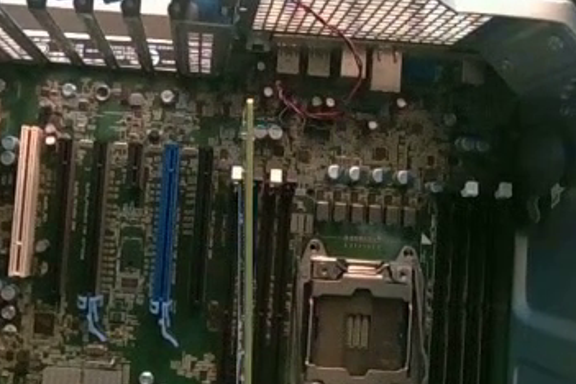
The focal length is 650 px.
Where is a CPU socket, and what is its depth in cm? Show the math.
Pixel: (358, 347)
Edge pixels: (295, 327), (421, 334)
Span in pixels = √((421 - 295)² + (334 - 327)²) = 126 px
True span ≈ 7.5 cm
Distance from the camera = focal length · true span / span in pixels = 650 · 7.5 / 126 = 38.7 cm
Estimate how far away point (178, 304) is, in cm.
37.9
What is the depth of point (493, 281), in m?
0.384
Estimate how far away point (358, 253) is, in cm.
38.4
